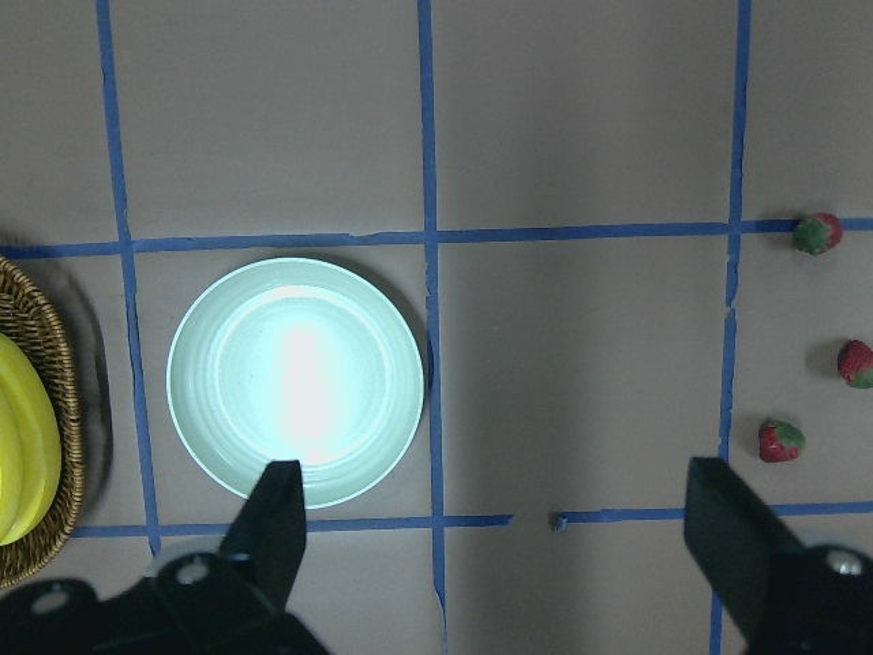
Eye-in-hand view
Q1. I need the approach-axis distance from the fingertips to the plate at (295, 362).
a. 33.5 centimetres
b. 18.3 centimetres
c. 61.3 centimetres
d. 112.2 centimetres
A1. a

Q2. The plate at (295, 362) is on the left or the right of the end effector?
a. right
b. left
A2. b

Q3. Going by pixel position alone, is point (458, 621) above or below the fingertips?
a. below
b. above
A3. a

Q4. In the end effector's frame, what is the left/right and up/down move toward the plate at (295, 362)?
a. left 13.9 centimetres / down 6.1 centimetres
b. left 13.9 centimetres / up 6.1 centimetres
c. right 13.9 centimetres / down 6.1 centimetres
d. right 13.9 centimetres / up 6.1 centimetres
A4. a

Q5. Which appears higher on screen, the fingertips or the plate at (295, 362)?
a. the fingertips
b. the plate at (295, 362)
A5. b

